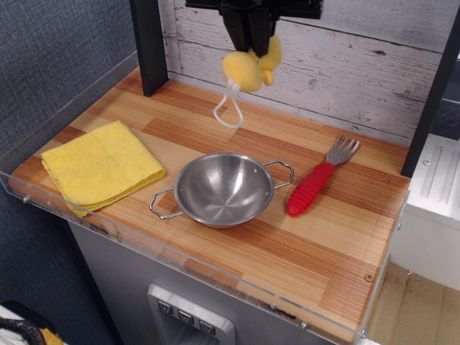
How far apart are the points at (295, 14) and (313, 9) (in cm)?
1.4
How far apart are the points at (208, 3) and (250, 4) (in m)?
0.03
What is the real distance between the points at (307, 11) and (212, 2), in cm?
7.0
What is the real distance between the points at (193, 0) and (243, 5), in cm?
3.8
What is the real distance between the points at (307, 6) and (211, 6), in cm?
7.1
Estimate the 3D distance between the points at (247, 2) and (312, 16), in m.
0.05
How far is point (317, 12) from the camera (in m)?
0.30
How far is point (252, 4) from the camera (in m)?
0.31
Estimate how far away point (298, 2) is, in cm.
30.1
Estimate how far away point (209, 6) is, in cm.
32.2
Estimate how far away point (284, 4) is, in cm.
30.2
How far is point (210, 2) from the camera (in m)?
0.32
